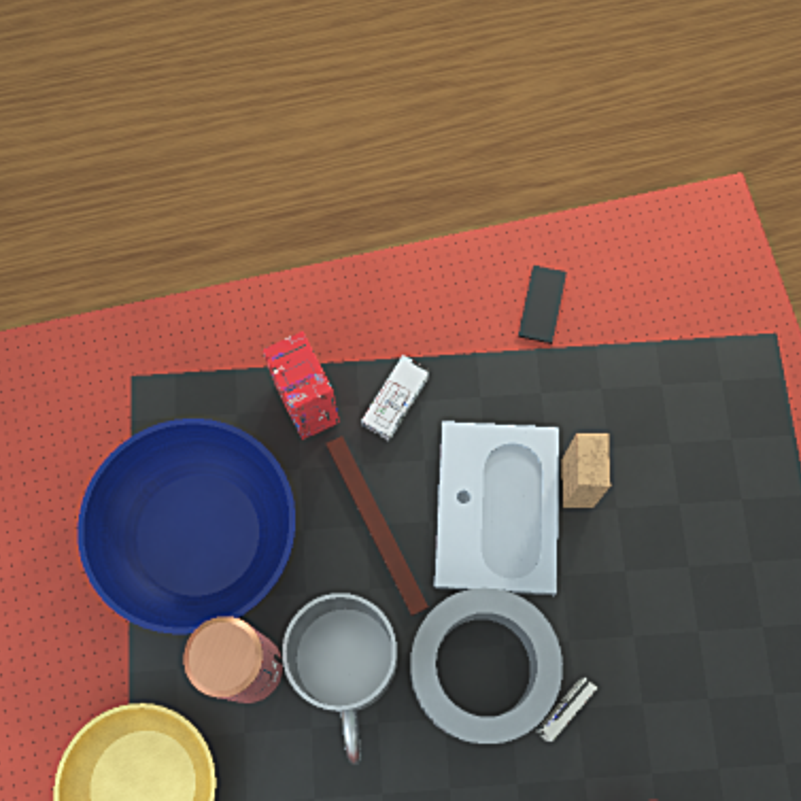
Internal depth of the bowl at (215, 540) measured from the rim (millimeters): 50 mm
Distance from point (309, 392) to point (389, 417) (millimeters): 96 mm
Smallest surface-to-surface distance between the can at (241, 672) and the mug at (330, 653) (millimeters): 8 mm
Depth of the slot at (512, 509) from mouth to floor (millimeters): 5 mm
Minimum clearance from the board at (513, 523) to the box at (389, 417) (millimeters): 31 mm
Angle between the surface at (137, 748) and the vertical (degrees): 90 degrees
